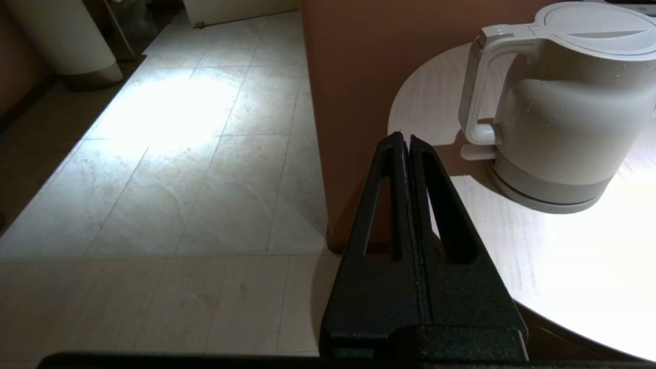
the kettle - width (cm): 17.2
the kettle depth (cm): 31.4
